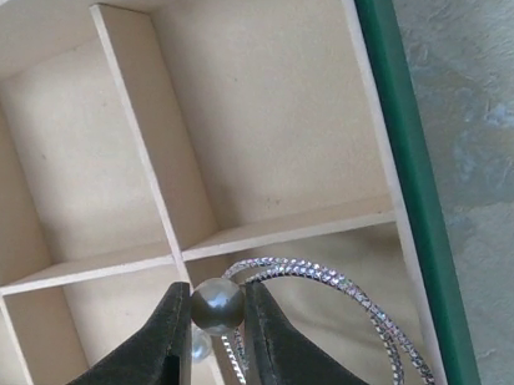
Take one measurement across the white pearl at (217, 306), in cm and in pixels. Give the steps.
Real size ~ 1.4 cm
Edge pixels: (217, 278), (217, 335)
Apparent size = 335 - 278 = 57 px
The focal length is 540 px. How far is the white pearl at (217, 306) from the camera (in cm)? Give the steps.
Depth = focal length * real size / apparent size = 540 * 1.4 / 57 = 13.3 cm
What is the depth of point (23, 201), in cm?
21.8
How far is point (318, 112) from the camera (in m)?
0.170
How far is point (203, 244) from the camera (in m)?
0.171
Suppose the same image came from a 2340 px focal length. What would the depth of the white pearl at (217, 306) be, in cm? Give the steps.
Depth = focal length * real size / apparent size = 2340 * 1.4 / 57 = 57.5 cm
